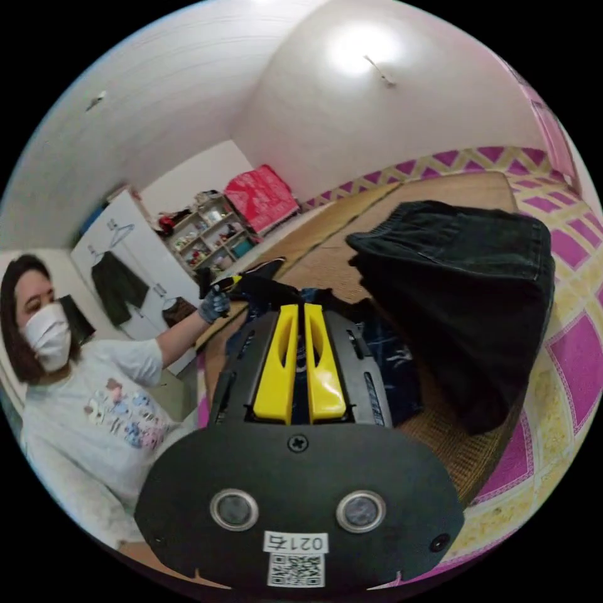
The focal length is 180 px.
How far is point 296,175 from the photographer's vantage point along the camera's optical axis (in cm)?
229.7

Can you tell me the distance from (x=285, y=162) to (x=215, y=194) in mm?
1276

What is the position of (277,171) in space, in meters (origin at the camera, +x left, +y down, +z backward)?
(0.433, -2.289, -2.490)

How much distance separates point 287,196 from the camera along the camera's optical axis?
2688 mm

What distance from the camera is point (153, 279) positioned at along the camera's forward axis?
76.04 inches

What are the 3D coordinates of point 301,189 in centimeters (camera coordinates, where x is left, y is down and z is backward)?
(3.3, -186.1, -246.5)

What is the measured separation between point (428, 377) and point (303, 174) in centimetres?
285.4

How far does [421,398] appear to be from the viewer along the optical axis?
0.689 feet

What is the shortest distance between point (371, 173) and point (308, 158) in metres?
0.966

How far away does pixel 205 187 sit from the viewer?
8.141 feet

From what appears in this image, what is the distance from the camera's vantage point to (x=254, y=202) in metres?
2.546

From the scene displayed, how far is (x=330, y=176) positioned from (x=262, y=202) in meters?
1.225

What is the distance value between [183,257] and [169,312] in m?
0.994

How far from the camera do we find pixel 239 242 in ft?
9.441

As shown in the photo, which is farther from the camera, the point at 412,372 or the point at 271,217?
the point at 271,217

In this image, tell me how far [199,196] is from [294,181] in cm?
161.8

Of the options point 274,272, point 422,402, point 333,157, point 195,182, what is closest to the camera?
point 422,402

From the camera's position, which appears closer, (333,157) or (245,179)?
(333,157)

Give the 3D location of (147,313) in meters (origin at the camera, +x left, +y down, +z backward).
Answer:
(2.263, 0.103, -1.978)

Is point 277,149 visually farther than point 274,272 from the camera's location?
Yes

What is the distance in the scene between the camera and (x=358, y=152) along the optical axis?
4.585 feet

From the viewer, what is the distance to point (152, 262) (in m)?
1.868

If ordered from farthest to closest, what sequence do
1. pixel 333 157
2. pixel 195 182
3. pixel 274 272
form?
pixel 195 182
pixel 333 157
pixel 274 272
